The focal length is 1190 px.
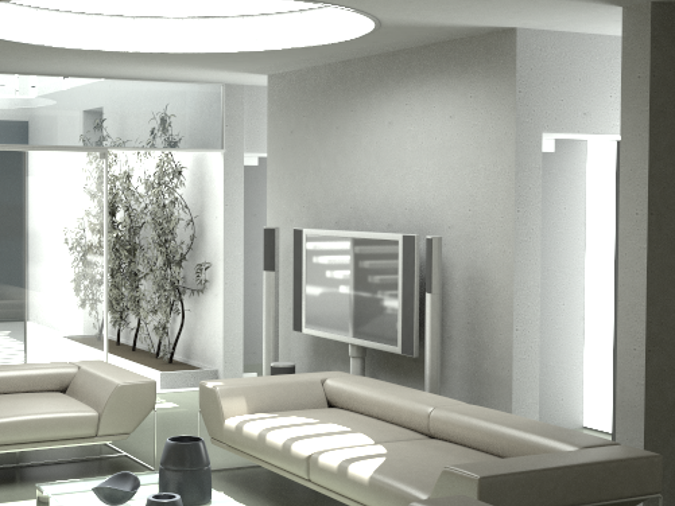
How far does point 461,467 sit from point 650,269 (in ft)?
5.83

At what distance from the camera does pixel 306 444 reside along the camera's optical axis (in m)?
6.25

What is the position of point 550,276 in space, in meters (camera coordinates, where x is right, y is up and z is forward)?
(1.30, -0.14, 7.50)

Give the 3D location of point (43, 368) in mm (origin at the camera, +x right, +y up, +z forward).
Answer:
(-1925, -757, 7720)

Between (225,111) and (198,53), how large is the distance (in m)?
2.27

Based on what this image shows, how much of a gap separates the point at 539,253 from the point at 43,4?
3.53m

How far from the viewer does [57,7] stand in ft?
25.3

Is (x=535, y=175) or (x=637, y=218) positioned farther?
(x=535, y=175)

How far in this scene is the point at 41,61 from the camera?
28.4 ft

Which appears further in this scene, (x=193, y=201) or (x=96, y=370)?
(x=193, y=201)

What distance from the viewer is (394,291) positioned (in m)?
7.81

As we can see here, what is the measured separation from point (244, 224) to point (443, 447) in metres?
5.03

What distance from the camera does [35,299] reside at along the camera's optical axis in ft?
31.6

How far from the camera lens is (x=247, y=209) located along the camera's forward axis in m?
10.9

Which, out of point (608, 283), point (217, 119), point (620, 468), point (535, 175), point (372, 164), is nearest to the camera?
point (620, 468)

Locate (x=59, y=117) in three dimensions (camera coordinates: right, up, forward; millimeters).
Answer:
(-2292, 1120, 9718)

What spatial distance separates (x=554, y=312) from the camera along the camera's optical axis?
7.52 m

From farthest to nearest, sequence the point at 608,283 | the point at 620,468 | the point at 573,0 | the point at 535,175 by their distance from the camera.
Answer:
the point at 608,283 > the point at 535,175 > the point at 573,0 > the point at 620,468

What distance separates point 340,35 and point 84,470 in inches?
125

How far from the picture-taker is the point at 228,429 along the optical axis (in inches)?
272

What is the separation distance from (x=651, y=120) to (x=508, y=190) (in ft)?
3.79

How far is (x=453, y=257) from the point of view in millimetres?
7633

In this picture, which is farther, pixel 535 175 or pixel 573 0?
pixel 535 175
